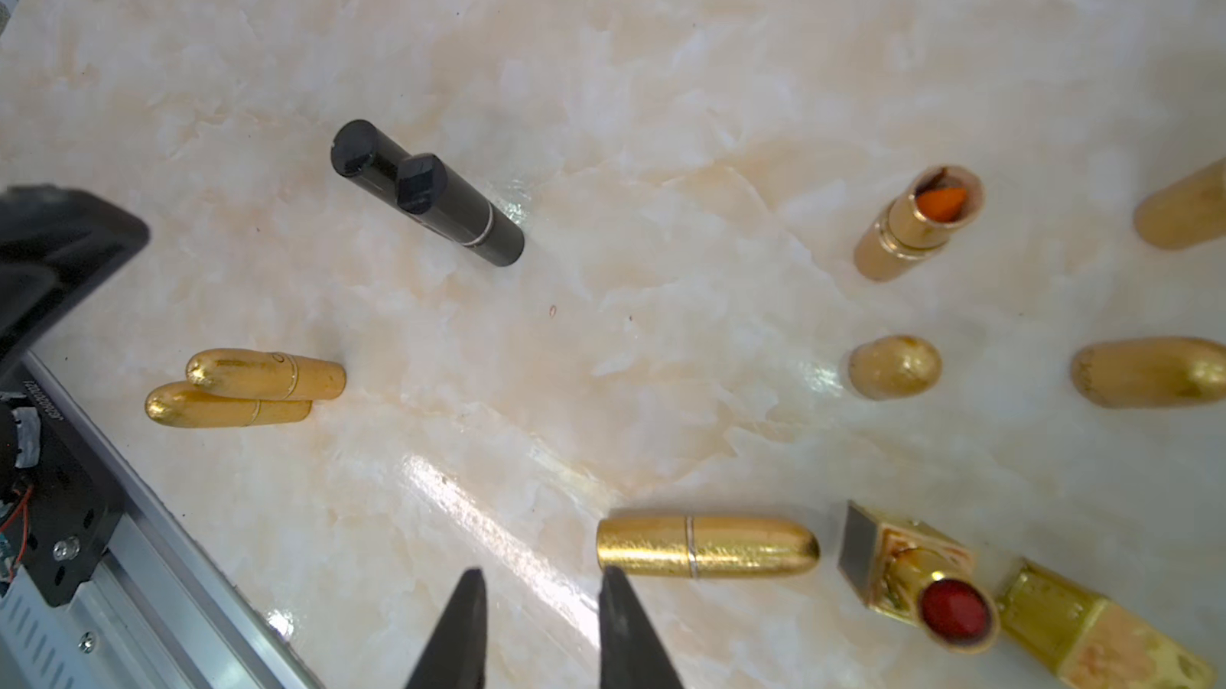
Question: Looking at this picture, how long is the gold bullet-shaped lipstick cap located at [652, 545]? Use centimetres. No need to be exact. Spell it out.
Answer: seven centimetres

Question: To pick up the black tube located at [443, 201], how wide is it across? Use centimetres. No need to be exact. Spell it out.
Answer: two centimetres

